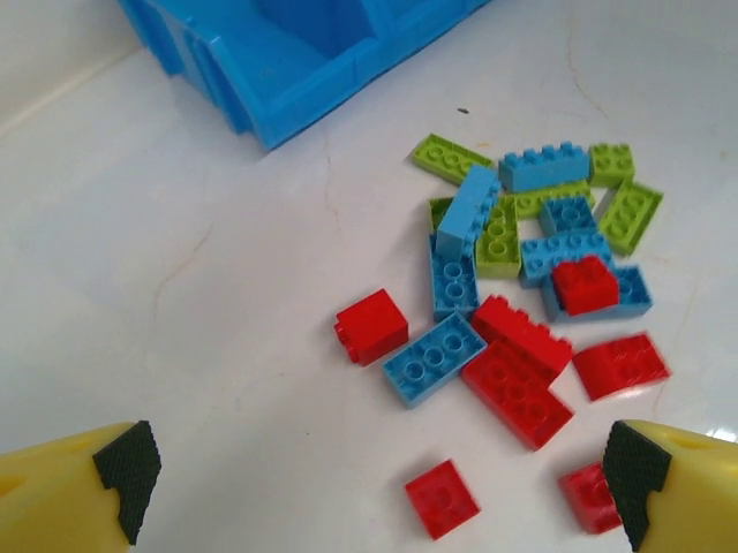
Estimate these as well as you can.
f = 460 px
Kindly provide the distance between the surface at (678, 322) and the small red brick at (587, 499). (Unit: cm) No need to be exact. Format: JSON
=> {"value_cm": 15}
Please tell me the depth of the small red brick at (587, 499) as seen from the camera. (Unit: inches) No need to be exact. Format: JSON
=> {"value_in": 10}
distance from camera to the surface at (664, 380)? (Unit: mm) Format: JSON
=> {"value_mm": 295}
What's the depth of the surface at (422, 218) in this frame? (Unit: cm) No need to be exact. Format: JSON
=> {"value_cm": 38}
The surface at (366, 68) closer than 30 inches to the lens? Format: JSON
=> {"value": true}
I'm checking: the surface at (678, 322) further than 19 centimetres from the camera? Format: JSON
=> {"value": true}
